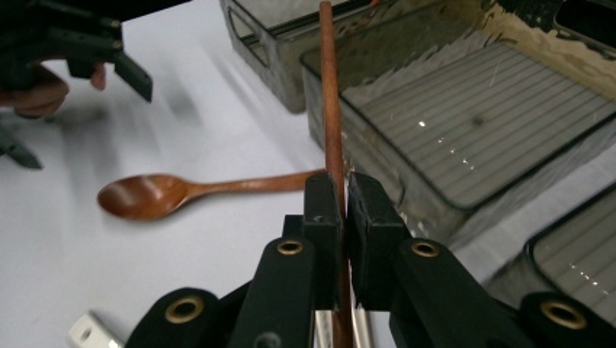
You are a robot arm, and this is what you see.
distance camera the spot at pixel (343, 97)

Estimated at 19.1 cm.

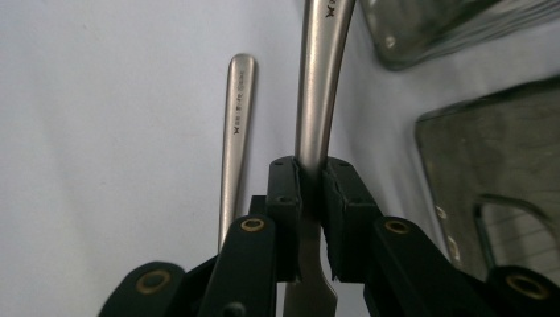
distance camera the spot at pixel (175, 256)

Estimated at 13.5 cm.

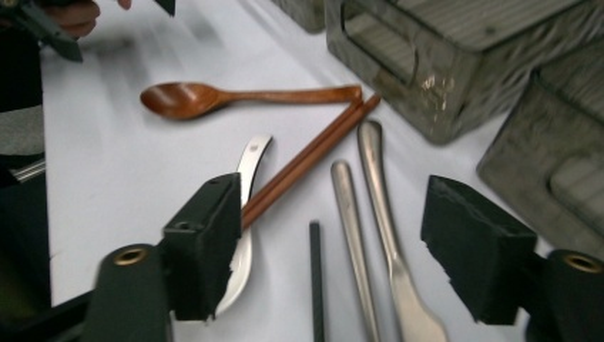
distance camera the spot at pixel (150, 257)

Estimated at 6.6 cm.

